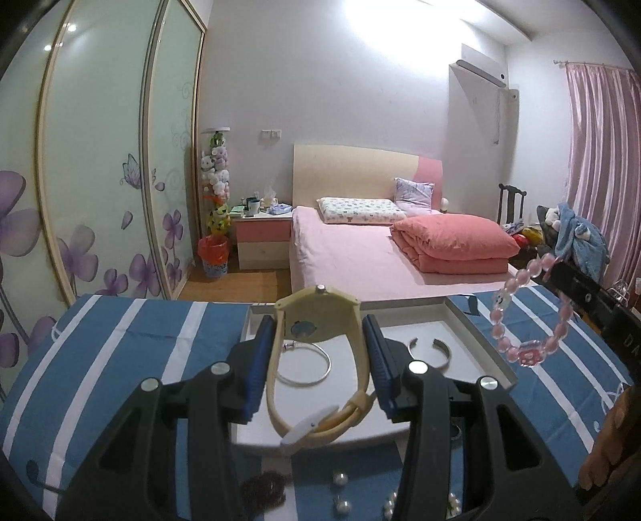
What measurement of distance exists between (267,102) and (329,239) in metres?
1.30

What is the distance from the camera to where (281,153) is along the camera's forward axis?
190.8 centimetres

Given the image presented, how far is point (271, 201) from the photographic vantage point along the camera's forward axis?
193.6cm

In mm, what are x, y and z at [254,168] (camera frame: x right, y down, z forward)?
(-550, -783, 1927)

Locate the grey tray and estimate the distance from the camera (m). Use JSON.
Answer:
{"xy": [486, 344], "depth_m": 0.268}

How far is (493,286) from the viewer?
1.06 metres

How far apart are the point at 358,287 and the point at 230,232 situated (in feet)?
4.30

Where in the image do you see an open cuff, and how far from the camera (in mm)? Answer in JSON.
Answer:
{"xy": [428, 346], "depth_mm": 308}

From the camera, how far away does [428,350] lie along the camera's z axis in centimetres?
30.2

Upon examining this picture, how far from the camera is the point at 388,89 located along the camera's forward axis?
175.3cm

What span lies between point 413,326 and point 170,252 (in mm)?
1605

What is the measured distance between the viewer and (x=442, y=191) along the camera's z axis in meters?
2.23

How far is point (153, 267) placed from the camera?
1.25 meters

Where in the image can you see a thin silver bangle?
(306,367)

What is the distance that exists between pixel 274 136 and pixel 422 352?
199.7 cm

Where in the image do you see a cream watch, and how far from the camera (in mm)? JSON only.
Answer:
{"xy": [316, 320], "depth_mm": 125}

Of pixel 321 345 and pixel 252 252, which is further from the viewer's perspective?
pixel 252 252

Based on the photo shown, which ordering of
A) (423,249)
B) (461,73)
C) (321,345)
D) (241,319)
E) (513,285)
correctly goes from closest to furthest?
(513,285), (321,345), (241,319), (423,249), (461,73)

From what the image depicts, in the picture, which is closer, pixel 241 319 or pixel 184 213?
pixel 241 319

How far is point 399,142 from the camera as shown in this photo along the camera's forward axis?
1980mm

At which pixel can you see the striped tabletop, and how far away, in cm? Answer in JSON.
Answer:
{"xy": [119, 344], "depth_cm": 25.6}

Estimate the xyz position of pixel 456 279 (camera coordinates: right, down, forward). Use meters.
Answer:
(0.700, 0.093, 1.119)
